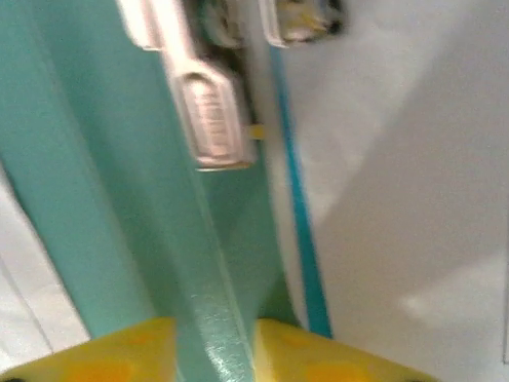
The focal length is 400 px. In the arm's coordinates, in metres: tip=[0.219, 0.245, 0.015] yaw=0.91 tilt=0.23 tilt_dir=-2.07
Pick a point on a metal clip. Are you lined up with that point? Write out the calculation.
Metal clip: pixel (211, 111)
Spot straight below the gripper: (216, 334)
Offset right in the picture ≈ 0.000 m
Offset up in the picture ≈ 0.054 m
Picture right, in the arm's axes = (cos(yaw), sin(yaw)) = (cos(0.91), sin(0.91)) = (0.614, 0.790)
Picture up, in the arm's axes = (-sin(yaw), cos(yaw)) = (-0.790, 0.614)
Move = offset right · picture right + offset up · picture up = 0.000 · (0.614, 0.790) + 0.054 · (-0.790, 0.614) = (-0.043, 0.033) m
New position = tip + move = (0.219, 0.245) + (-0.043, 0.033) = (0.176, 0.278) m
Length of the move = √((-0.043)² + 0.033²) = 0.054 m
Lined up (within 0.02 m)? 0.054 ≥ 0.02, so no
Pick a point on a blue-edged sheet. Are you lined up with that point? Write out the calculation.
Blue-edged sheet: pixel (417, 203)
Spot straight below the gripper: (216, 334)
Offset right in the picture ≈ 0.034 m
Offset up in the picture ≈ 0.041 m
Picture right, in the arm's axes = (cos(yaw), sin(yaw)) = (cos(0.91), sin(0.91)) = (0.614, 0.790)
Picture up, in the arm's axes = (-sin(yaw), cos(yaw)) = (-0.790, 0.614)
Move = offset right · picture right + offset up · picture up = 0.034 · (0.614, 0.790) + 0.041 · (-0.790, 0.614) = (-0.012, 0.052) m
New position = tip + move = (0.219, 0.245) + (-0.012, 0.052) = (0.207, 0.297) m
Length of the move = √((-0.012)² + 0.052²) = 0.053 m
Lined up (within 0.02 m)? 0.053 ≥ 0.02, so no
